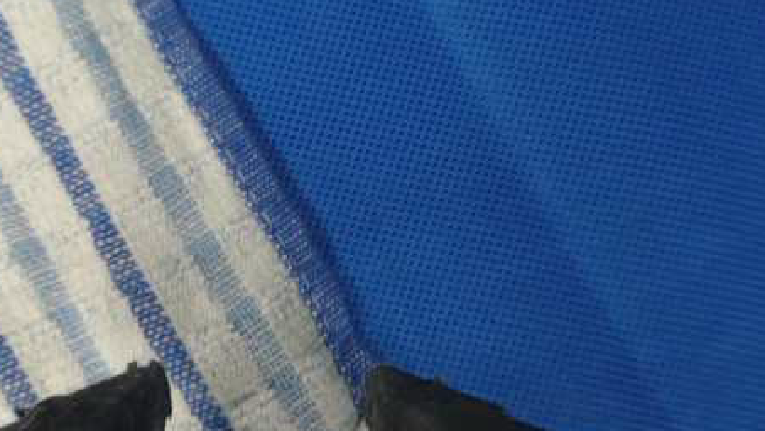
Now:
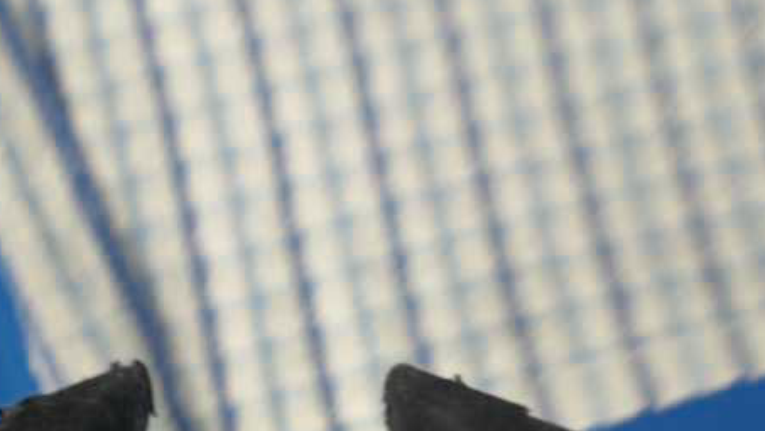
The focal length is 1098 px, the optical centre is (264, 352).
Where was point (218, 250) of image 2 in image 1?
out of view
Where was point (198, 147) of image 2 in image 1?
out of view
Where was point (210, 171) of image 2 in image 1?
out of view
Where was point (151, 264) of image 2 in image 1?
out of view
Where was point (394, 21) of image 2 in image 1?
out of view
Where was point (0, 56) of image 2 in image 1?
out of view
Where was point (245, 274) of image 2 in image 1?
out of view
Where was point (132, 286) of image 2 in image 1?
out of view
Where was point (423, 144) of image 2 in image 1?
out of view
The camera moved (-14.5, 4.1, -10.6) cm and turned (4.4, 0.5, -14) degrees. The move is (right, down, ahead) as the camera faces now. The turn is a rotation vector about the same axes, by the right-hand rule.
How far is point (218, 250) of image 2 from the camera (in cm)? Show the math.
Match in image 1: out of view, so can't triangulate
Depth by eye: about 28.4 cm
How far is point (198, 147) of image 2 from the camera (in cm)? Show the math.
Match in image 1: out of view, so can't triangulate
Depth by eye: about 28.6 cm
